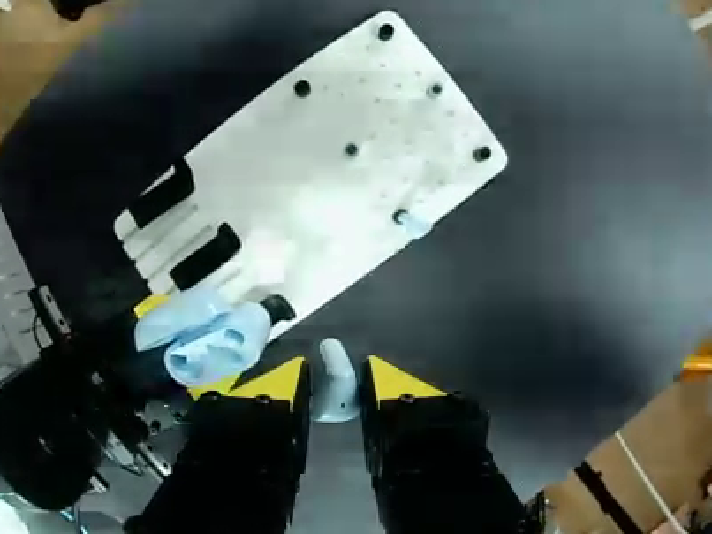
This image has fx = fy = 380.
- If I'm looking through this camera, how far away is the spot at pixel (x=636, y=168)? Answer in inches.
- Approx. 11.0 in
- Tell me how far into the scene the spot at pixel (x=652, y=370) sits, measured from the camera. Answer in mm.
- Approx. 316 mm
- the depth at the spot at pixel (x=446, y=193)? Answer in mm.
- Approx. 274 mm
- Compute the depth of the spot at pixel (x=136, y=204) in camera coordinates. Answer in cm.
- Approx. 24.7 cm
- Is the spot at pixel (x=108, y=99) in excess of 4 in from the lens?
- Yep
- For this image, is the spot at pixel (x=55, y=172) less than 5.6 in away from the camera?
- Nope
